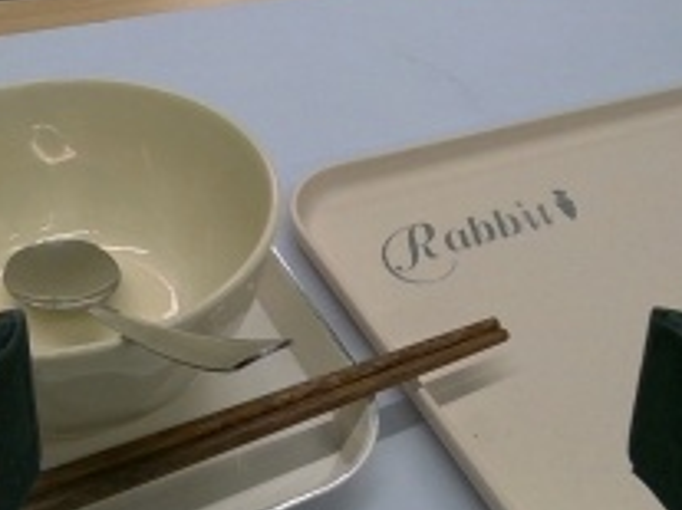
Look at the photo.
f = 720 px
point 278,403 camera range: 7.8 inches.
point 584,350 camera range: 10.3 inches.
point 47,439 camera range: 7.9 inches.
point 281,241 camera range: 11.2 inches.
point 90,11 camera range: 18.1 inches.
point 538,291 camera range: 11.1 inches.
point 235,442 camera depth: 7.5 inches.
